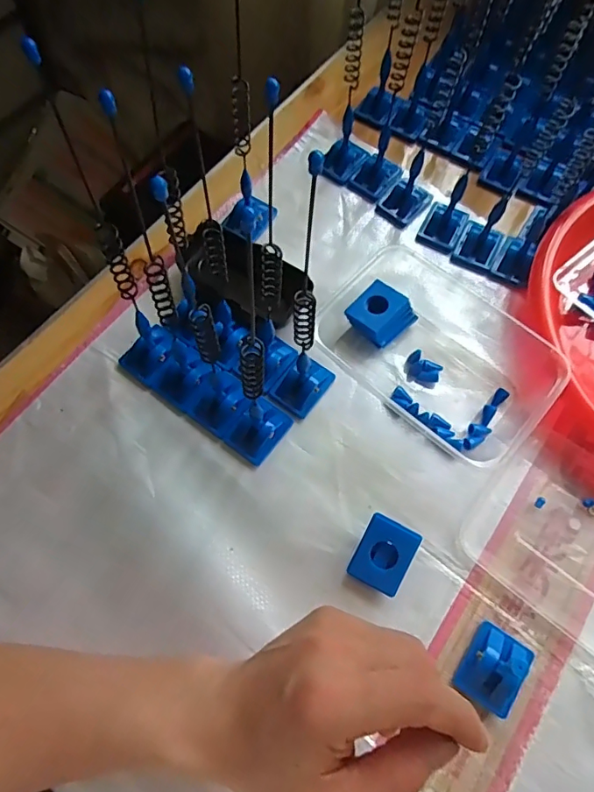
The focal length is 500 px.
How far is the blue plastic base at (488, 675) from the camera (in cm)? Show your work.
Endpoints: (510, 635), (475, 704)
Physical span ≈ 4.7 cm
Span in pixels = √((510 − 475)² + (704 − 635)²) = 77 px
Distance = focal length × physical span / span in pixels = 500 × 4.7 / 77 = 30.5 cm
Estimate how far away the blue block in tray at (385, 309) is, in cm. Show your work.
Endpoints: (361, 335), (402, 294)
Physical span ≈ 4.6 cm
Span in pixels = √((402 − 361)² + (335 − 294)²) = 58 px
Distance = focal length × physical span / span in pixels = 500 × 4.6 / 58 = 39.7 cm
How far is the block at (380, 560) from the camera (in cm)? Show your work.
Endpoints: (399, 523), (368, 586)
Physical span ≈ 4.7 cm
Span in pixels = √((399 − 368)² + (586 − 523)²) = 70 px
Distance = focal length × physical span / span in pixels = 500 × 4.7 / 70 = 33.6 cm
